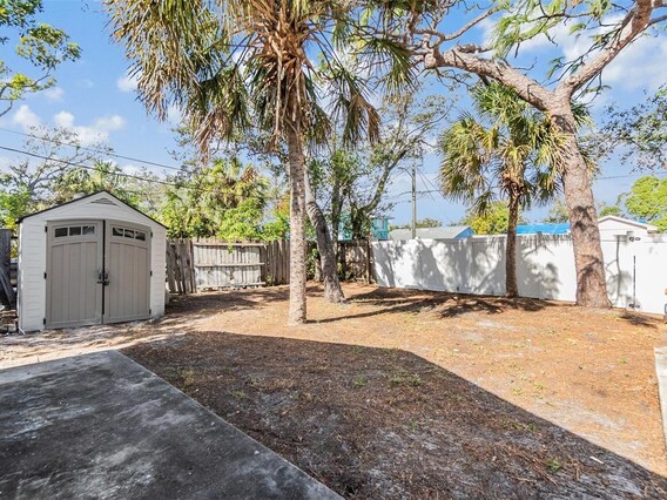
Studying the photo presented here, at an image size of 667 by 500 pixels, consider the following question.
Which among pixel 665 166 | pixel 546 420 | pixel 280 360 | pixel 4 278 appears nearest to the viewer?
pixel 546 420

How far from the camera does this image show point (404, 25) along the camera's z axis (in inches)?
243

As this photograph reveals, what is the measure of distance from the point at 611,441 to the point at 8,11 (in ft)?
45.6

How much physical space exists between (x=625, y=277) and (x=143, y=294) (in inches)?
424

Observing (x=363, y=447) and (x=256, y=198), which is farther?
(x=256, y=198)

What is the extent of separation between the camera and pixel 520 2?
6.90 m

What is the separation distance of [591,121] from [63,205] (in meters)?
11.1

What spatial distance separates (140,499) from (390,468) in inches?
56.2

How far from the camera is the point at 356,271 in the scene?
14590 millimetres

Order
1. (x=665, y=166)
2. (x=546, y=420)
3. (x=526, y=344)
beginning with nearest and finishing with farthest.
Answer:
(x=546, y=420) < (x=526, y=344) < (x=665, y=166)

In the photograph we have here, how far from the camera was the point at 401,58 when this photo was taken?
5.76 metres

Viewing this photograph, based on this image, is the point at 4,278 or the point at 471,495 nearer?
the point at 471,495

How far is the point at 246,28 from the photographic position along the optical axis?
16.2 ft

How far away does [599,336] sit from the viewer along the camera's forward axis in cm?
564

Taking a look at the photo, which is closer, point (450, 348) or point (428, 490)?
point (428, 490)

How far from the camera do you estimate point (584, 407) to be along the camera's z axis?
10.5 ft

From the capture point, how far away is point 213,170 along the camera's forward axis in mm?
14440

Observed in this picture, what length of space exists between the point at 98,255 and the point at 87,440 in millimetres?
6099

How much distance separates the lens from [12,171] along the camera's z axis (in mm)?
19407

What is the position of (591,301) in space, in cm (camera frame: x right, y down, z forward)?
(566, 112, 774)

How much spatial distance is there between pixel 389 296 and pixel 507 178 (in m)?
4.62

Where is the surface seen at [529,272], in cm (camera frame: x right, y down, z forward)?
(541, 63, 976)

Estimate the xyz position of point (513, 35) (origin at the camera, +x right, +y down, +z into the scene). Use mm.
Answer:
(3744, -4450, 7330)
